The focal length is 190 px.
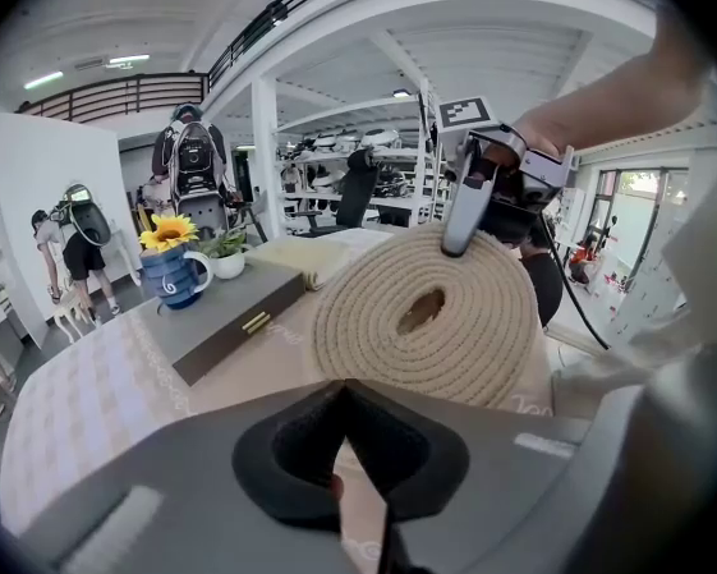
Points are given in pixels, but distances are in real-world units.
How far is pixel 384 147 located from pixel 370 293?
1772mm

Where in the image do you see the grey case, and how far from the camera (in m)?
(225, 322), 0.203 m

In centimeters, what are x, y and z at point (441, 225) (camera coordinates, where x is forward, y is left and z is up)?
(18.7, -8.6, 6.3)

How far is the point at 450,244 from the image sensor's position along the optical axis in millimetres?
167

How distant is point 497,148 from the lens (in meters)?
0.140

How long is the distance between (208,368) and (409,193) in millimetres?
2077

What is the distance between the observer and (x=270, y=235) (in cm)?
260.9

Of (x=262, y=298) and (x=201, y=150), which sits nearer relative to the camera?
(x=262, y=298)

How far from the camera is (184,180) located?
31.82 inches

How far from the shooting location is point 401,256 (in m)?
0.185

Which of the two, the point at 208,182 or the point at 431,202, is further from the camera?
the point at 431,202

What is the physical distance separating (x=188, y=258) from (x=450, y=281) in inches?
12.46

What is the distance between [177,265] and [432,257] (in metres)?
0.305

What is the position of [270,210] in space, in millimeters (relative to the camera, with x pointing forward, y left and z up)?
(2365, 1194, 1053)

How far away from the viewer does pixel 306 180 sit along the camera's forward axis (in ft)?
7.236

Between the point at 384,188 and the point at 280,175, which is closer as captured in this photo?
the point at 384,188

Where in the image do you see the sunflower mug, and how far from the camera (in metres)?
[173, 290], 0.194 metres

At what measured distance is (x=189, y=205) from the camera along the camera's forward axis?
2.857 feet

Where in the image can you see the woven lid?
(430, 322)

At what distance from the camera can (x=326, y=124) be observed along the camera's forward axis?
67.66 inches
